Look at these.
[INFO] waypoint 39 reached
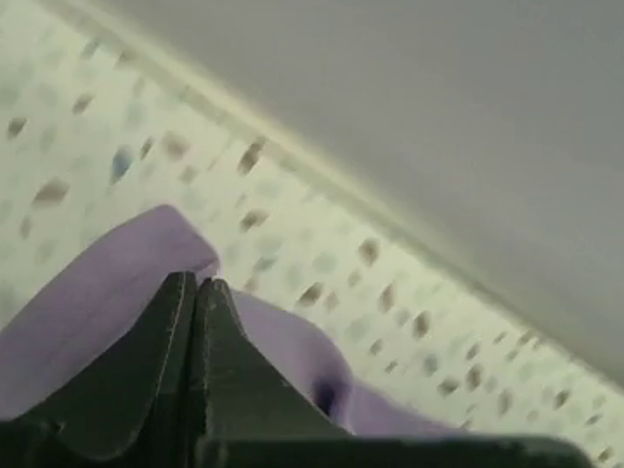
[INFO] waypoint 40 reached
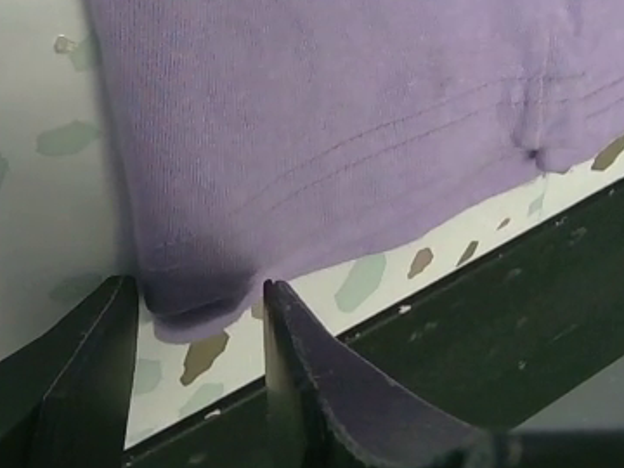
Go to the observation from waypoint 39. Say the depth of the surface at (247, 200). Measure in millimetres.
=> 490 millimetres
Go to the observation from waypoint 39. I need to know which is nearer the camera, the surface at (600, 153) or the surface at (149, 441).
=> the surface at (149, 441)
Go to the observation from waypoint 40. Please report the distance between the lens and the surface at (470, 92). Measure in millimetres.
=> 167 millimetres
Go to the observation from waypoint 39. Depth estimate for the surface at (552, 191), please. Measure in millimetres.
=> 519 millimetres
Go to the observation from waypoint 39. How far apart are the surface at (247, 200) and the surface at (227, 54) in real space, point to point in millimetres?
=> 109 millimetres
